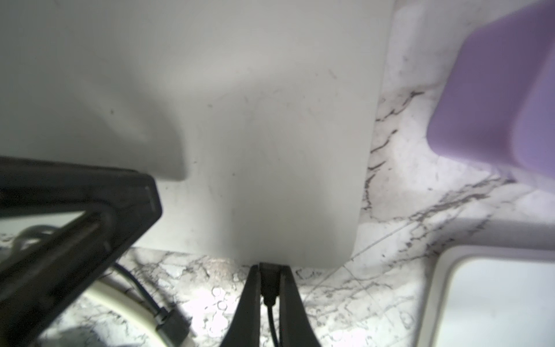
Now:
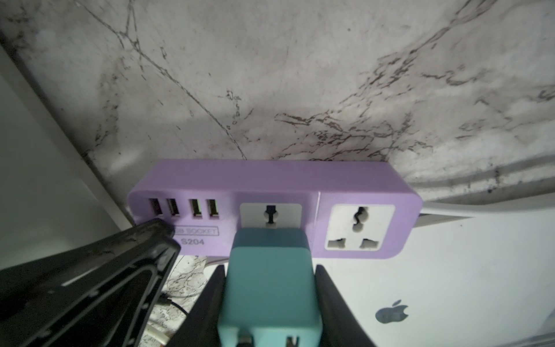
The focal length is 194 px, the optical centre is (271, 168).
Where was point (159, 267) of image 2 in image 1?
moved
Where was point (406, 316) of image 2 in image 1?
out of view
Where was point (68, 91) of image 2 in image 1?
out of view
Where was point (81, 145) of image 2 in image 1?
out of view
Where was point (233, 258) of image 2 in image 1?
moved
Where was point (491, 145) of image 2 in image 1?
out of view
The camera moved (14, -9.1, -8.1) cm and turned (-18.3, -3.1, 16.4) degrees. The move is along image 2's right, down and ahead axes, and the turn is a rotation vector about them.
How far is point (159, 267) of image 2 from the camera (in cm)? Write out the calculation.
In image 1: it moved, so can't triangulate
Depth by eye ≈ 10.4 cm
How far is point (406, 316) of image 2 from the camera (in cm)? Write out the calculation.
In image 1: out of view, so can't triangulate
Depth by eye ≈ 18.8 cm
